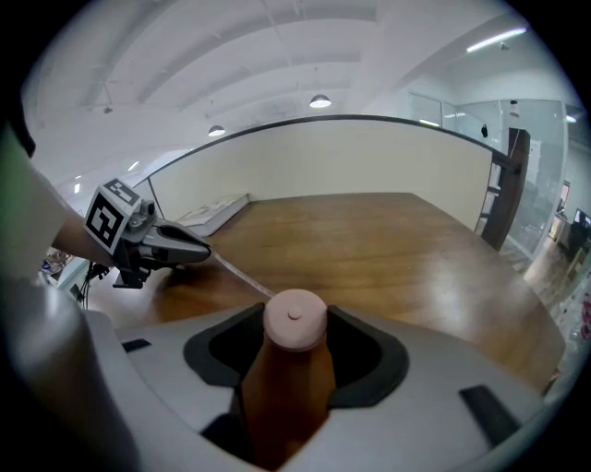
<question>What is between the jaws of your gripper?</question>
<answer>A small round pink object with a button in its centre is between my jaws.</answer>
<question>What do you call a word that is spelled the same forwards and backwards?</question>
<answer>A word that reads the same in both directions is called a palindrome.</answer>
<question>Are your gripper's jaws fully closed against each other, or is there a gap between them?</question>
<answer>There is a gap between my jaws, so they are not fully closed.</answer>
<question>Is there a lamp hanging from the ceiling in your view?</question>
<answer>Yes, there is.</answer>
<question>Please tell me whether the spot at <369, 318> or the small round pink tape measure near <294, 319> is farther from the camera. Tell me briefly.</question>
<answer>The small round pink tape measure near <294, 319>, it's more distant.</answer>
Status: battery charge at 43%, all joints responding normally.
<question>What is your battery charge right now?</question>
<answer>My battery charge is at 43%.</answer>
